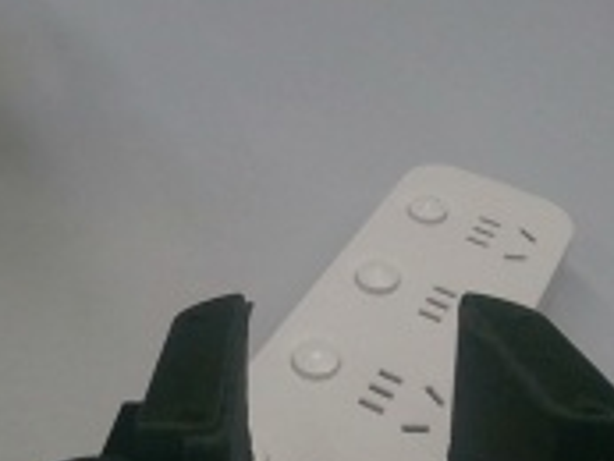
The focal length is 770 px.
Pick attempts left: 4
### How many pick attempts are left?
There are 4 pick attempts left.

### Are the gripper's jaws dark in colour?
Yes, the gripper's jaws are dark.

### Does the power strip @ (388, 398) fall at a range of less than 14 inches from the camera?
yes

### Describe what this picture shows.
A white power strip with round buttons and socket slots lies on a plain grey surface, with two dark gripper jaws at the bottom of the view.

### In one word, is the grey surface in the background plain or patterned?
Plain

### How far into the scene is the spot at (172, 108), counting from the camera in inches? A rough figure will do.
16

